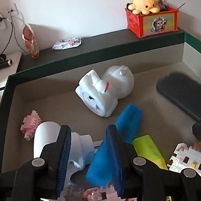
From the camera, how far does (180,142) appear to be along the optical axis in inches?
6.44

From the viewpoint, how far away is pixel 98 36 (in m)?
1.12

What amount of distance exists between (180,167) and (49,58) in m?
1.01

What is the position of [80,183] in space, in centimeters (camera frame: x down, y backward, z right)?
(7.6, -14.0, -1.7)

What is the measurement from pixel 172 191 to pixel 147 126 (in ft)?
0.40

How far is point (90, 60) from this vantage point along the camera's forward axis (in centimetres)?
22.5

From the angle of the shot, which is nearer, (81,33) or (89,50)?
(89,50)

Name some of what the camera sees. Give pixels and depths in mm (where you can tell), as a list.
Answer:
- yellow highlighter (147,149): 149 mm
- blue highlighter (128,122): 168 mm
- red box (153,21): 964 mm
- pink block toy (31,128)
- green-rimmed tray (0,114): 159 mm

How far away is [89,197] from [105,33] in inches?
46.36

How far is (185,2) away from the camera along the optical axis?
1.12 m

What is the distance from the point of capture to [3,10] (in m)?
0.85

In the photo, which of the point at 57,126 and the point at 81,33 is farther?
the point at 81,33

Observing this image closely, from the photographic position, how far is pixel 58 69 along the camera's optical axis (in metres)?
0.22

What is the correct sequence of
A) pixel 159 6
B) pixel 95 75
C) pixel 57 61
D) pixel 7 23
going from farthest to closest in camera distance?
pixel 159 6, pixel 7 23, pixel 57 61, pixel 95 75

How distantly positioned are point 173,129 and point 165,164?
0.180ft

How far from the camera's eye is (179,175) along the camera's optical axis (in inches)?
2.83

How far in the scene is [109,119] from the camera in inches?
7.94

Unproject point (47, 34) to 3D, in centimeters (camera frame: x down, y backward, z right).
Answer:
(-45.5, -105.7, -36.4)
